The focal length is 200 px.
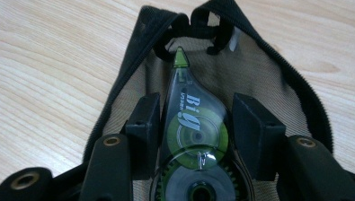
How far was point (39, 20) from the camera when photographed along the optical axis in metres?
0.22

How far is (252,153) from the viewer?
7.9cm

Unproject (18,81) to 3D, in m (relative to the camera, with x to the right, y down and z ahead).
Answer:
(-0.157, -0.019, 0.191)

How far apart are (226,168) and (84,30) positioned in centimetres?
20.0

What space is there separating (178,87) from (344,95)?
0.15 meters

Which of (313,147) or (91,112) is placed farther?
(91,112)

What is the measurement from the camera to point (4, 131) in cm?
17.4

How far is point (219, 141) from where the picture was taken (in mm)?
82

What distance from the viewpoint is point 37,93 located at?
184mm

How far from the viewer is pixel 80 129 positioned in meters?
0.17

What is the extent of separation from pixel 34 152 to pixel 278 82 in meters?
0.22

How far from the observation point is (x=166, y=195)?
77mm

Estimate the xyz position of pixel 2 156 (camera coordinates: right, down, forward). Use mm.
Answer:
(-150, 48, 166)

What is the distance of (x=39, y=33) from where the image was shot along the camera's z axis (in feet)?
0.69

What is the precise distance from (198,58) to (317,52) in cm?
10.6

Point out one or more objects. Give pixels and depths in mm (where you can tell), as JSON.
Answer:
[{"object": "open mesh pouch", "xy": [274, 74]}, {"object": "correction tape", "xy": [193, 131], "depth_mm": 83}]

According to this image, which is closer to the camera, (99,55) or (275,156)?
(275,156)

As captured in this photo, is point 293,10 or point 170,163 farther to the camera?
point 293,10
